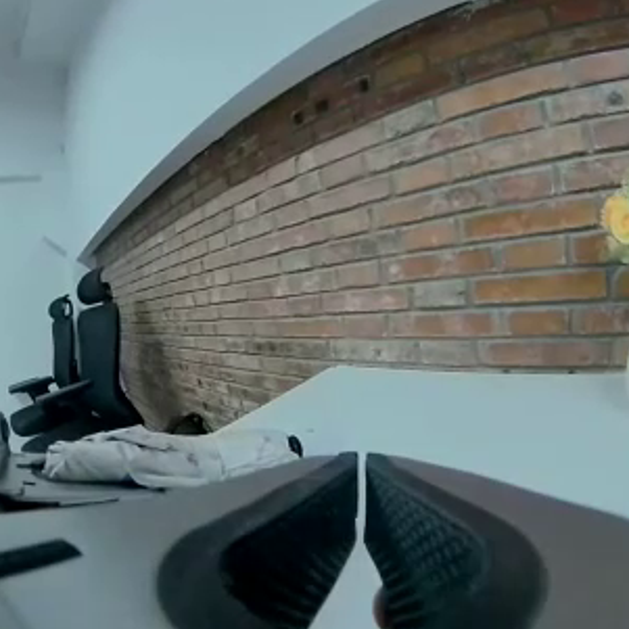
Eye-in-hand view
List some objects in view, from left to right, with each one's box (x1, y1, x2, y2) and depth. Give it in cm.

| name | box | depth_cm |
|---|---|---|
| black office chair | [10, 270, 144, 451] | 137.2 |
| white cloth | [44, 426, 297, 489] | 18.0 |

